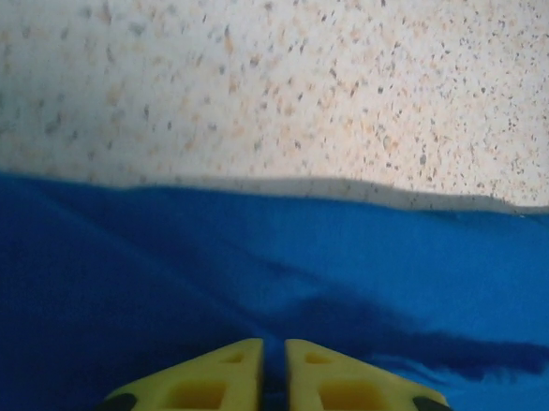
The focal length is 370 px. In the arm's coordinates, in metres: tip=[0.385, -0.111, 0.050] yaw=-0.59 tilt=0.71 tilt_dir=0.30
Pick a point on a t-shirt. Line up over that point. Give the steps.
T-shirt: at (391, 281)
Where the gripper would land: (243, 340)
Offset right in the image ≈ 0.070 m
Offset up in the image ≈ 0.013 m
Image right, in the arm's axes = (cos(yaw), sin(yaw)) = (cos(-0.59), sin(-0.59)) = (0.831, -0.556)
Image up, in the arm's axes = (-sin(yaw), cos(yaw)) = (0.556, 0.831)
Move = offset right × image right + offset up × image up = 0.070 × (0.831, -0.556) + 0.013 × (0.556, 0.831) = (0.065, -0.028) m
Target = tip + move = (0.385, -0.111) + (0.065, -0.028) = (0.450, -0.139) m
Distance to move = √(0.065² + (-0.028)²) = 0.071 m
Lined up already (within 0.02 m)? 0.071 ≥ 0.02, so no
